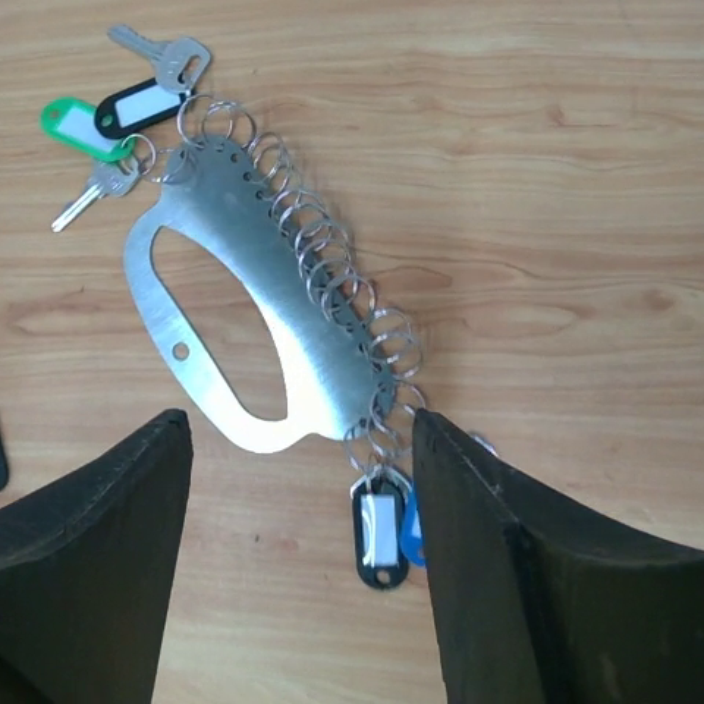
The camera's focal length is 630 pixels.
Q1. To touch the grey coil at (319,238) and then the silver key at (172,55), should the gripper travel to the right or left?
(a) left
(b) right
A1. a

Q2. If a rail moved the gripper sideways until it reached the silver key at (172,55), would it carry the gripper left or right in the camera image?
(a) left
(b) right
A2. a

